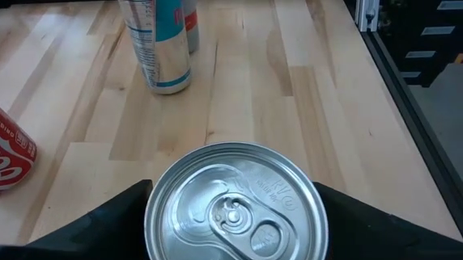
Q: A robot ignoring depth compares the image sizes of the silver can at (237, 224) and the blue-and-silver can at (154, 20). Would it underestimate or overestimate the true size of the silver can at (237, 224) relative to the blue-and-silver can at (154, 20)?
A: Overestimate.
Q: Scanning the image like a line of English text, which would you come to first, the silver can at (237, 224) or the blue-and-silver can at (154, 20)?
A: The blue-and-silver can.
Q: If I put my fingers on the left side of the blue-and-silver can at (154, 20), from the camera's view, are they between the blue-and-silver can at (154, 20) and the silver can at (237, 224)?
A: No.
